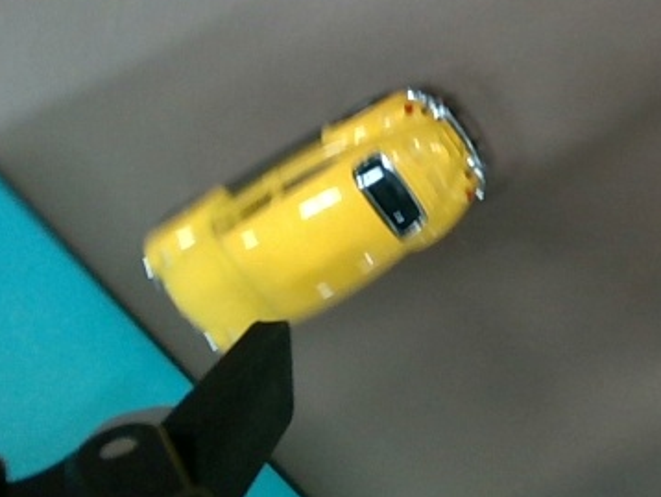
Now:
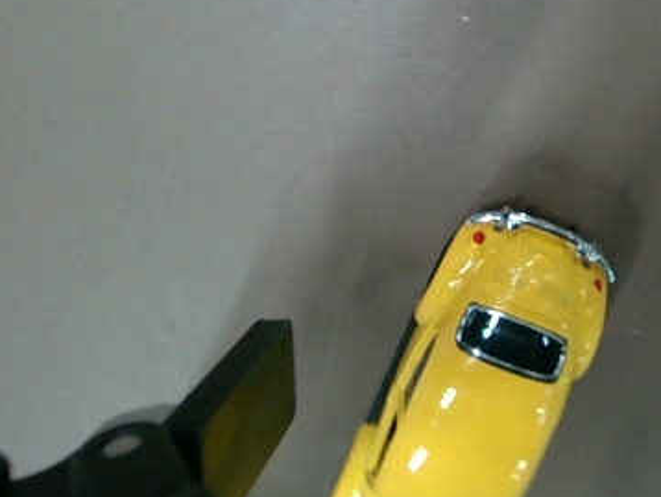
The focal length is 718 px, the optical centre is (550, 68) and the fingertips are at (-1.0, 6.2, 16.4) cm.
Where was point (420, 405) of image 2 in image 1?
[295, 200]
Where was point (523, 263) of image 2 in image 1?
[428, 146]
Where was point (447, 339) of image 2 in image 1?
[346, 164]
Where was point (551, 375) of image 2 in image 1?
[401, 233]
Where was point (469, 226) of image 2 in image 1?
[407, 97]
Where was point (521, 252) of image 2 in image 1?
[432, 138]
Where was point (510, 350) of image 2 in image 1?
[387, 197]
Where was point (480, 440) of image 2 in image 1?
[314, 255]
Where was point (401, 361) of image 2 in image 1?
[292, 161]
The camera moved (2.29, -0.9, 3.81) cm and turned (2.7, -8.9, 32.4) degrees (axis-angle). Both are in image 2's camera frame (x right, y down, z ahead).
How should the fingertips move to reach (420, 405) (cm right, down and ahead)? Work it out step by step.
In image 1: (295, 200)
Lens distortion: small
Without the rotation = (295, 200) rotated by (-2.7, 8.9, -32.4) degrees = (523, 313)
Disparity in x = 523 - 420 = 103 px
Pixels from centre = 523 - 550 = -27 px
Depth = (focal length * move right - pixels from centre * move ahead) / disparity = (718 * 2.29 - (-27) * 3.81) / 103 = (1644.22 - (-102.87)) / 103 = 1747.09 / 103 = 17.0 cm
Right of the camera = (x - centre x) * depth / focal length = (420 - 550) * 17.0 / 718 = -3.1 cm
Down from the camera = (y - centre y) * depth / focal length = (405 - 68) * 17.0 / 718 = 8.0 cm
Offset = (right, down, depth) - fingertips = (-3.1, 8.0, 17.0) - (-1.0, 6.2, 16.4) = (-2.1, 1.8, 0.6) cm
Between the fingers? maybe
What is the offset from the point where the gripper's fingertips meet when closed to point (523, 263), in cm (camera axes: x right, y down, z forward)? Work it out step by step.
In image 1: (428, 146)
Lens distortion: small
Without the rotation = (428, 146) rotated by (-2.7, 8.9, -32.4) degrees = (604, 201)
Disparity in x = 604 - 523 = 81 px
Pixels from centre = 604 - 550 = 54 px
Depth = (focal length * move right - pixels from centre * move ahead) / disparity = (718 * 2.29 - 54 * 3.81) / 81 = (1644.22 - 205.74) / 81 = 1438.48 / 81 = 17.8 cm
Right of the camera = (x - centre x) * depth / focal length = (523 - 550) * 17.8 / 718 = -0.7 cm
Down from the camera = (y - centre y) * depth / focal length = (263 - 68) * 17.8 / 718 = 4.8 cm
Offset = (right, down, depth) - fingertips = (-0.7, 4.8, 17.8) - (-1.0, 6.2, 16.4) = (0.3, -1.4, 1.4) cm
Between the fingers? maybe
